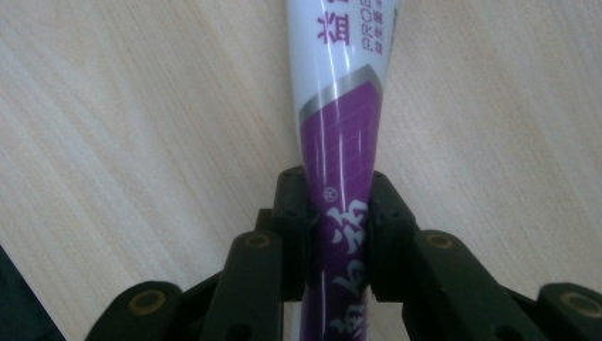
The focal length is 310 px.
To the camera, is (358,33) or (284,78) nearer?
(358,33)

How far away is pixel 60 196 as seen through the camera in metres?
0.117

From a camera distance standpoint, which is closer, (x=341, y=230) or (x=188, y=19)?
(x=341, y=230)

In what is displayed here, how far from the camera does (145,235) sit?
11.9 cm

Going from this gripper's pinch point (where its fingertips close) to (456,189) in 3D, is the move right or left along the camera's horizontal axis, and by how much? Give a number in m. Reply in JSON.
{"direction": "right", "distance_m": 0.050}

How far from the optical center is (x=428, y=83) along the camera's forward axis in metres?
0.112

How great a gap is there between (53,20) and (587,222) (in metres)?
0.212

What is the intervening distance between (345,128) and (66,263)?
4.77 inches

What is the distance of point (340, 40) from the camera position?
76mm

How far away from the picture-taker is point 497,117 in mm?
113

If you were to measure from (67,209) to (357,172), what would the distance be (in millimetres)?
112

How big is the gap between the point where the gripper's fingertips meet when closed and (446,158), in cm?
4.7

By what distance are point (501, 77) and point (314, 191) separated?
3.38 inches

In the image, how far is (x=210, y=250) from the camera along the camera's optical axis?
0.119 meters

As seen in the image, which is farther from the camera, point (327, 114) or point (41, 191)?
point (41, 191)

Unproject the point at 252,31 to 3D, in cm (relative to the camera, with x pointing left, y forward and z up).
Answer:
(1.7, 11.0, 5.0)

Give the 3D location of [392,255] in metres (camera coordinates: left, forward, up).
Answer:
(-0.022, 0.073, -0.020)

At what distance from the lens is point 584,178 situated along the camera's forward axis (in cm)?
11.5

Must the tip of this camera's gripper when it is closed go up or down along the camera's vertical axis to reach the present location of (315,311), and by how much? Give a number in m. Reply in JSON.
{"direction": "down", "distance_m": 0.030}

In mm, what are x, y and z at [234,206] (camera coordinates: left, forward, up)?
(25, 117, -14)

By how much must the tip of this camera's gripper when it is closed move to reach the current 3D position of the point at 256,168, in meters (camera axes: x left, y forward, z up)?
(0.025, 0.003, 0.007)

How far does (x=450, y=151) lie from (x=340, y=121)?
59 millimetres

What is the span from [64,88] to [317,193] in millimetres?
104

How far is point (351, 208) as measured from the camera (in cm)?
7.9

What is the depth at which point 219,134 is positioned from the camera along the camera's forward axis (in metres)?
0.114
